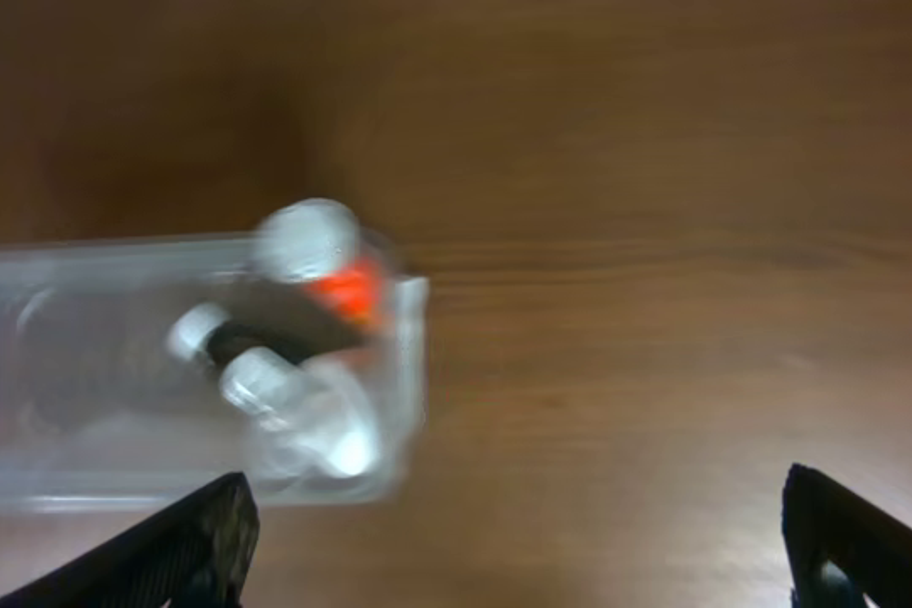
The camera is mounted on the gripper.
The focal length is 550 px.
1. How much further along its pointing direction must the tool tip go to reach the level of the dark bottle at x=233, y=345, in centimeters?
23.0 centimeters
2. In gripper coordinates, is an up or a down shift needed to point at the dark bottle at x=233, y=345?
down
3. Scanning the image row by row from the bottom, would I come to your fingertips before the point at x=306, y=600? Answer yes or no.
no
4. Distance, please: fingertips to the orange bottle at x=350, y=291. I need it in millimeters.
184 millimeters
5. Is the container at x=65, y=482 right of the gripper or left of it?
left
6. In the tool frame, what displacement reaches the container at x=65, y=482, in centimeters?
31.0 centimeters to the left, 20.5 centimeters down, 22.4 centimeters forward
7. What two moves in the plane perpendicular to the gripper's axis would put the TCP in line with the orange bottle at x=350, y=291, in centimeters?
7.1 centimeters to the left, 3.2 centimeters down
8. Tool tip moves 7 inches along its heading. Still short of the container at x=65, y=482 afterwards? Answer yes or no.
yes
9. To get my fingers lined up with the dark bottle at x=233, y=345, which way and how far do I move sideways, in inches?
6.6 inches to the left
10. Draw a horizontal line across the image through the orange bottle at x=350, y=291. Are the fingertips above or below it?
below
